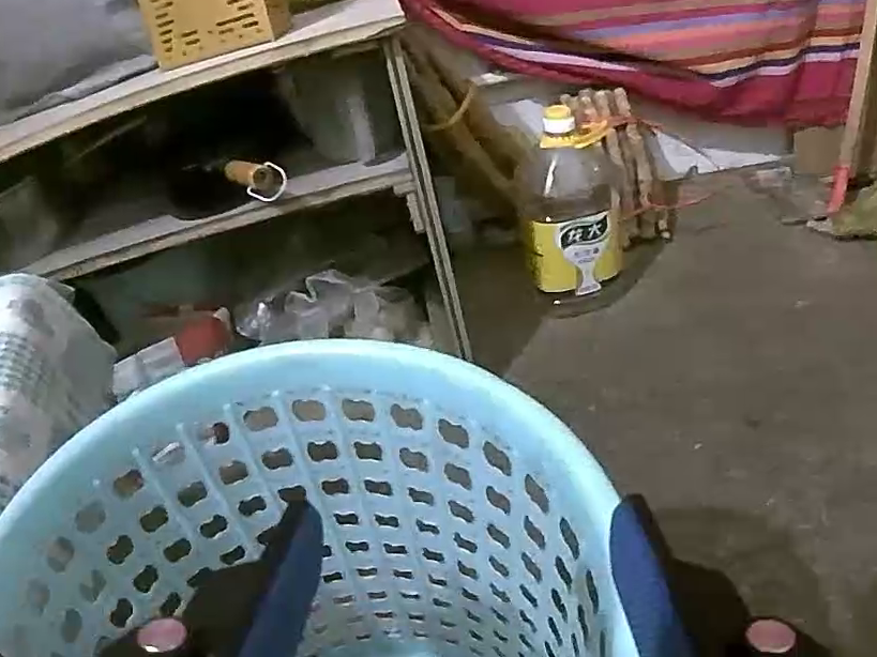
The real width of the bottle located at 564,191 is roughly 14.9 centimetres.
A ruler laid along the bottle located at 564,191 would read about 31.6 centimetres.
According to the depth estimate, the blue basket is 34.4 centimetres from the camera.
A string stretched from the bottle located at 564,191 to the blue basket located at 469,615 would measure 76.8 centimetres.
